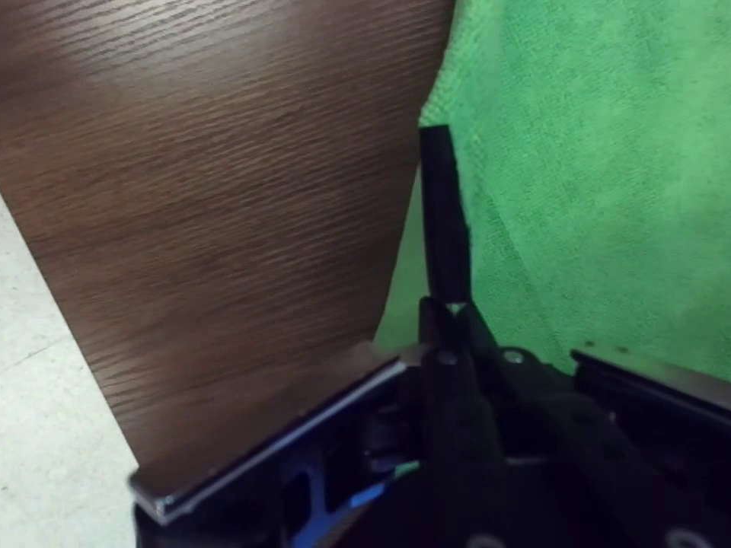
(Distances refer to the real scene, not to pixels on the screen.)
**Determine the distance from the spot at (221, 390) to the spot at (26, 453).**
42.9 inches

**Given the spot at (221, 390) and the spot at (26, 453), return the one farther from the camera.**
the spot at (26, 453)

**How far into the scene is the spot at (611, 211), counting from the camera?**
11.0 inches

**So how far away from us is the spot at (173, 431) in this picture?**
12.4 inches

